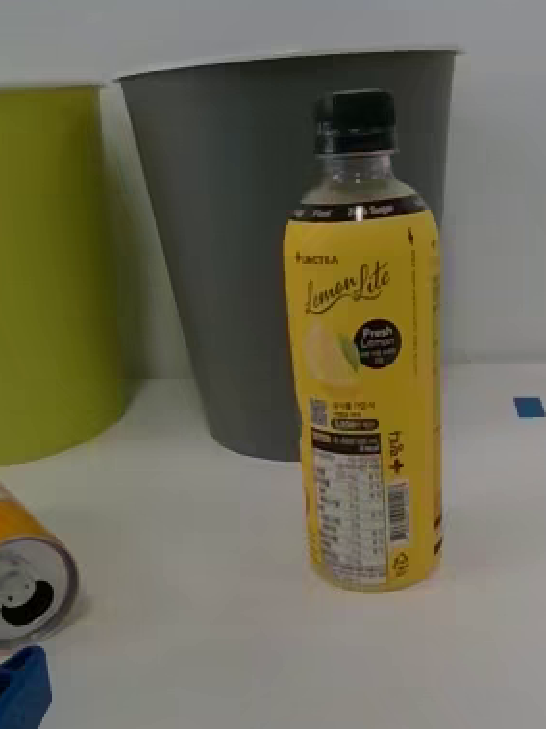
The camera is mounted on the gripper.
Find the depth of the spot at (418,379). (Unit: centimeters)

The spot at (418,379) sits about 30.3 cm away.

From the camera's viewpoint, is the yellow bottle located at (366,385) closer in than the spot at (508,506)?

Yes

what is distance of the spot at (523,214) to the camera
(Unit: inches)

The depth is 23.1 in.

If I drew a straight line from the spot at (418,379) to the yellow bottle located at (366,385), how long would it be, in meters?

Estimated: 0.022 m.

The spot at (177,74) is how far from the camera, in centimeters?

40.2 cm.

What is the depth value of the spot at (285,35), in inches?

Estimated at 22.2 in.

